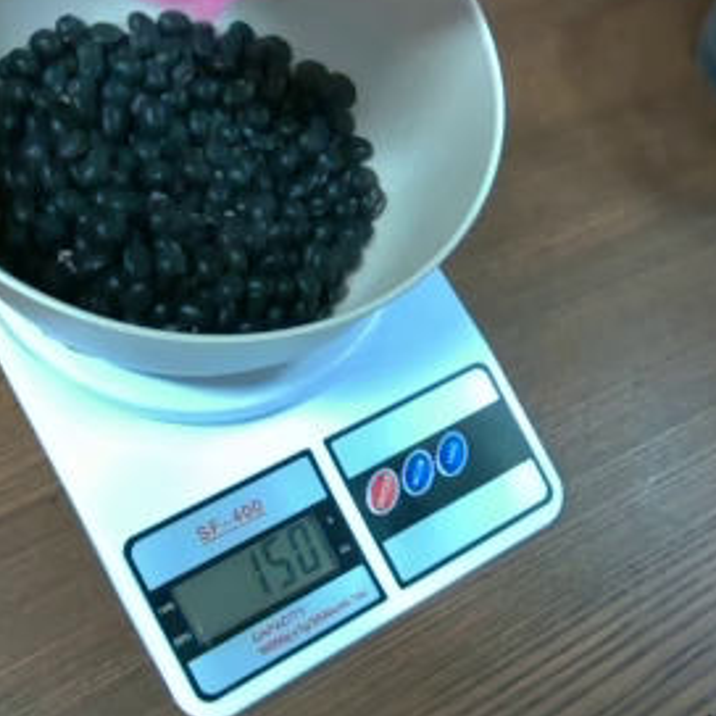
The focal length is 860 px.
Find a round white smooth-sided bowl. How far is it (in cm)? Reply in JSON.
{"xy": [396, 32], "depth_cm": 27.1}
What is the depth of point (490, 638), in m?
0.297
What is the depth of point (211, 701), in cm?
25.5
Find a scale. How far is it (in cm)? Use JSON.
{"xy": [296, 490], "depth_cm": 27.5}
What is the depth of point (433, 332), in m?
0.301
